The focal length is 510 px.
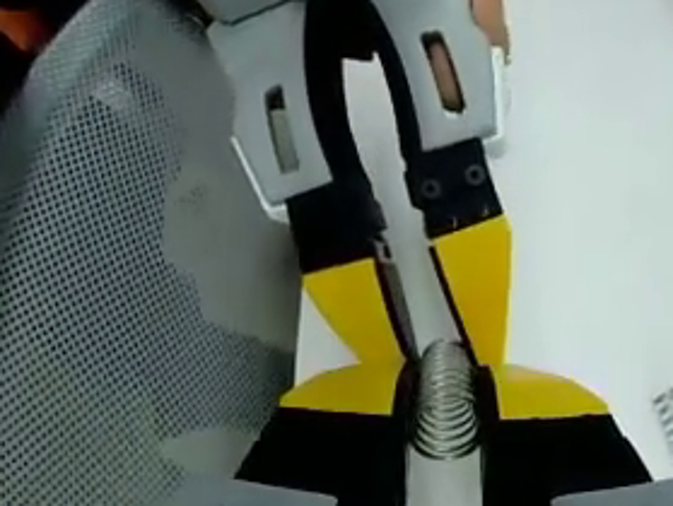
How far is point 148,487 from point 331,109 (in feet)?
0.696

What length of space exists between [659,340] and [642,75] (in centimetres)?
19.3

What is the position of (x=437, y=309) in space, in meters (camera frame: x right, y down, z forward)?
(0.054, 0.032, 0.276)

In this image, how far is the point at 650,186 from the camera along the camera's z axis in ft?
0.870

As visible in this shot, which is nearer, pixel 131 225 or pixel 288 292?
pixel 131 225

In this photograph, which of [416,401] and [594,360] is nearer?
[416,401]

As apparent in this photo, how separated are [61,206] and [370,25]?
0.550 feet

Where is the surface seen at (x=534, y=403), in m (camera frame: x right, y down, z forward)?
(0.036, 0.030, 0.090)

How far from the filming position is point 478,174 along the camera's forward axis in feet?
0.425

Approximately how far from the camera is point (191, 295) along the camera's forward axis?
0.274 metres

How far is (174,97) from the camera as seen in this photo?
265mm

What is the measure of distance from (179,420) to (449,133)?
0.211m

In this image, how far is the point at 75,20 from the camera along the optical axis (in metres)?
0.216

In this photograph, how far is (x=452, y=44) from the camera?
13.2 cm

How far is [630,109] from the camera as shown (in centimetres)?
29.0

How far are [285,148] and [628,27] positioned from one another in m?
0.323

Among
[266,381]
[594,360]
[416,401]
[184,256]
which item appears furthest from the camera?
[266,381]

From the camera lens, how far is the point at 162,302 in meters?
0.258

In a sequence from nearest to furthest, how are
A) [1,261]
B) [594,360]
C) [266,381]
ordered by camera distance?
[1,261], [594,360], [266,381]

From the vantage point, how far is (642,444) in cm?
21.3

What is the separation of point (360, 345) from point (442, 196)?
4.7 centimetres

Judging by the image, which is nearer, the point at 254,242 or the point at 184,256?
the point at 184,256

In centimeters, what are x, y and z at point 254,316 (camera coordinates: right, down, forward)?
(-5.1, 4.0, 31.0)
